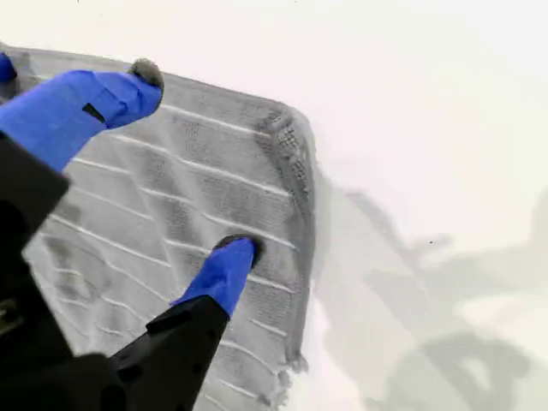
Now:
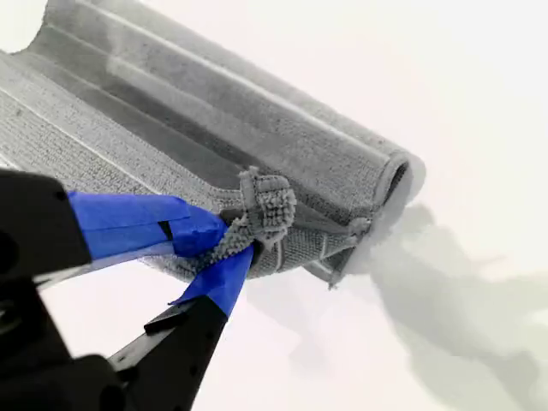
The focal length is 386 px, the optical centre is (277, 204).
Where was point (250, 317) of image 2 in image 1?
out of view
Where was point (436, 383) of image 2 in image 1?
out of view
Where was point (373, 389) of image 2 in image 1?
out of view
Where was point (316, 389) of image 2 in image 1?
out of view
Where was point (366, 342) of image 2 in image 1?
out of view
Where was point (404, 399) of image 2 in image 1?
out of view
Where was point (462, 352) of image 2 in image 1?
out of view
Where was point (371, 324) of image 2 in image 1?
out of view
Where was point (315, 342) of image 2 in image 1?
out of view
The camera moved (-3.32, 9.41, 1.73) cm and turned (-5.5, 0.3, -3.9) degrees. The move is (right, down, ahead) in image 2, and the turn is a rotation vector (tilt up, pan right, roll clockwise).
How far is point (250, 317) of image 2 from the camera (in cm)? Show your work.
Match in image 1: out of view, so can't triangulate
Estimated depth ≈ 23.9 cm
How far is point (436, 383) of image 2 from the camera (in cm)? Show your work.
Match in image 1: out of view, so can't triangulate
Estimated depth ≈ 19.5 cm
